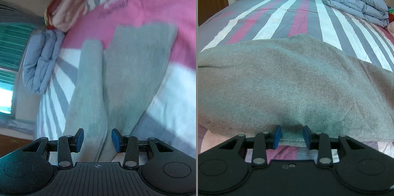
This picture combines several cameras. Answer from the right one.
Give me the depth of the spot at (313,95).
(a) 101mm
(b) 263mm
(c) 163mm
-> c
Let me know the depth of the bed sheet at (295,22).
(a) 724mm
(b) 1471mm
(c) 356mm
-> c
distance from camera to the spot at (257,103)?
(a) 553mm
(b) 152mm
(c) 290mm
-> b
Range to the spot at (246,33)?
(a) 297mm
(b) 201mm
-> a
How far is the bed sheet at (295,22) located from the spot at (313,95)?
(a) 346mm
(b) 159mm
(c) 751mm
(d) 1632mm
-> a
